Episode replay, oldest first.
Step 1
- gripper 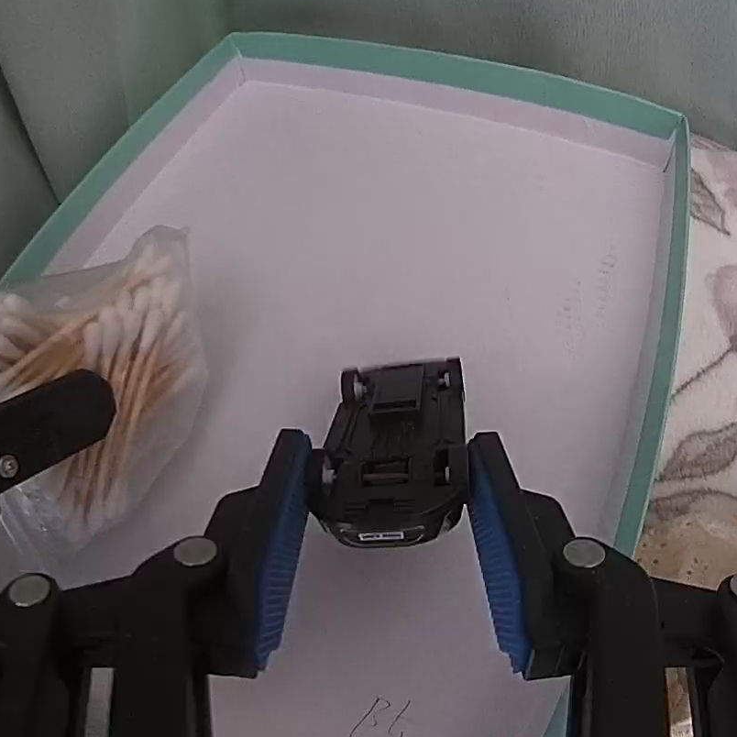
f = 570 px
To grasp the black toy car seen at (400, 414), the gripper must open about 3.2 centimetres.
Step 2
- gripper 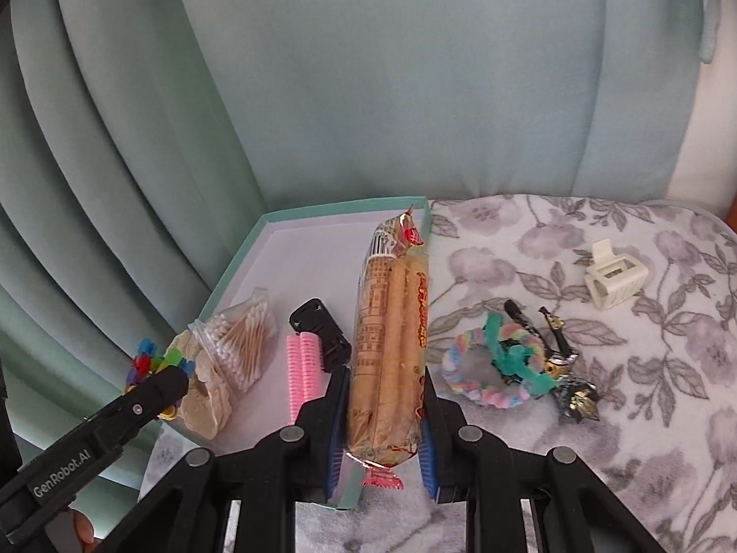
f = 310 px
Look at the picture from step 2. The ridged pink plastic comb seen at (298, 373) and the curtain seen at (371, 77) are 26.4 centimetres apart.
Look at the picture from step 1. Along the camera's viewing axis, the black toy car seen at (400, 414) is 12.6 centimetres out.
